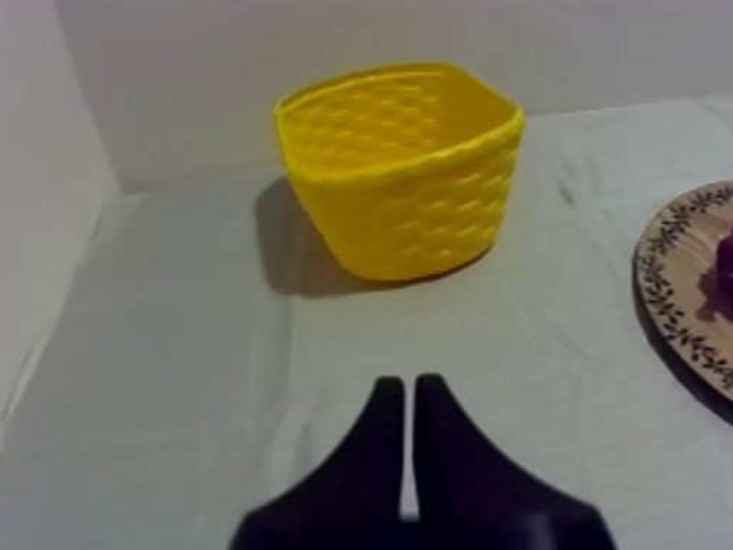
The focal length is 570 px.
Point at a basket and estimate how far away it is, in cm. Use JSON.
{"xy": [414, 212], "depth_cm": 40.8}
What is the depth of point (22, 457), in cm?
36.2
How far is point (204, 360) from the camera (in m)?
0.425
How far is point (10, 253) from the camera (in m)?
0.446
